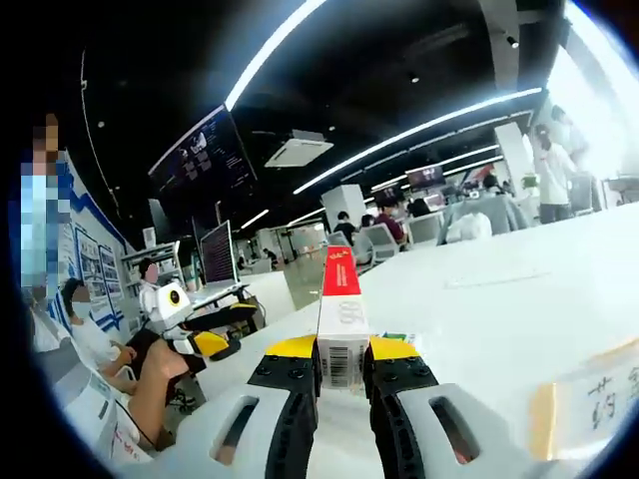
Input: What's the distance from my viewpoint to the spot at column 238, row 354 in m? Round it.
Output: 0.4
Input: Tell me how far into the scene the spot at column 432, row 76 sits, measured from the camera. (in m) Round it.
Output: 2.3
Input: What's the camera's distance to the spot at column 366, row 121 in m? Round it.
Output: 3.4
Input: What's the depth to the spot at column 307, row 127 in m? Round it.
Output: 3.1
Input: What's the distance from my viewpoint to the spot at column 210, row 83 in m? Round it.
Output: 1.5
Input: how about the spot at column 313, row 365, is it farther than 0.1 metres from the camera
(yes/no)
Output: No
